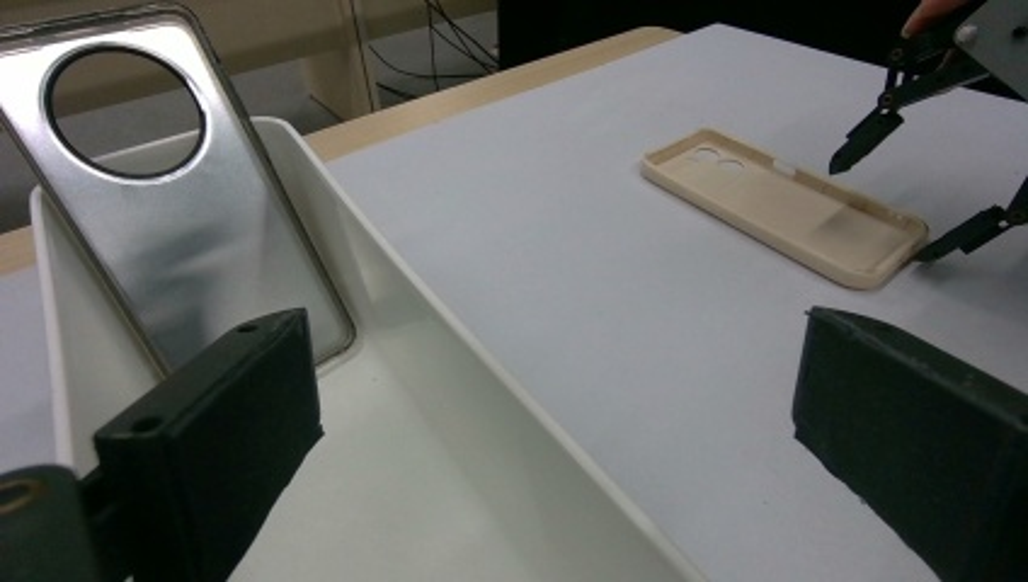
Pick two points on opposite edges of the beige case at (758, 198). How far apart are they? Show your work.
Actual span: about 17.1 cm
Endpoints: (653, 153), (905, 262)
Span in the image = sqrt((905 - 653)^2 + (262 - 153)^2) = 275 px
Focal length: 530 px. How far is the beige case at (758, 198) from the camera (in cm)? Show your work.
Depth = focal length * actual span / span in the image = 530 * 17.1 / 275 = 33.0 cm
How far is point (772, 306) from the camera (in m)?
0.280
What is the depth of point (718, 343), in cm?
26.2
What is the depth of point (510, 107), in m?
0.465
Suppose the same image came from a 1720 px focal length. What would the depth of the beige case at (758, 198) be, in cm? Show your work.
Depth = focal length * actual span / span in the image = 1720 * 17.1 / 275 = 107.0 cm
